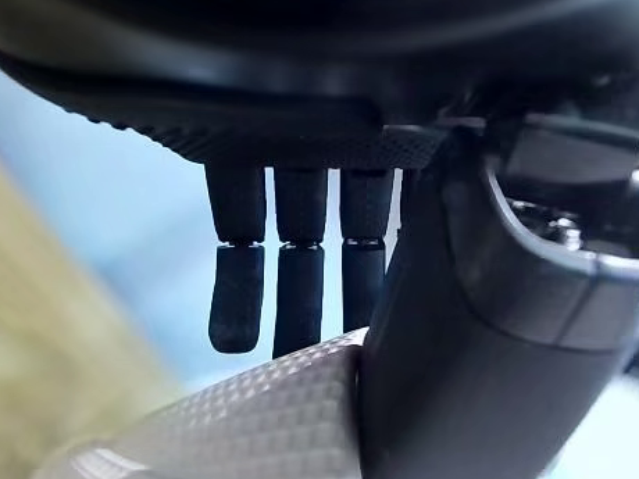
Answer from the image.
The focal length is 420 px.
depth of the surface at (627, 329)
1. 51 millimeters
2. 32 millimeters

1. 51 millimeters

Is the surface at (400, 72) more distant from the camera than 20 millimeters?
1. No
2. Yes

2. Yes

i need the depth for the surface at (260, 171)
1. 131 millimeters
2. 73 millimeters
3. 40 millimeters

1. 131 millimeters

More than 40 millimeters between the camera and the surface at (427, 386)?
1. Yes
2. No

1. Yes

What is the distance between the camera and the surface at (302, 329)?
1. 76 millimeters
2. 156 millimeters

2. 156 millimeters

For this photo, is the surface at (232, 311) or the surface at (352, 127) closer to the camera?
1. the surface at (352, 127)
2. the surface at (232, 311)

1. the surface at (352, 127)

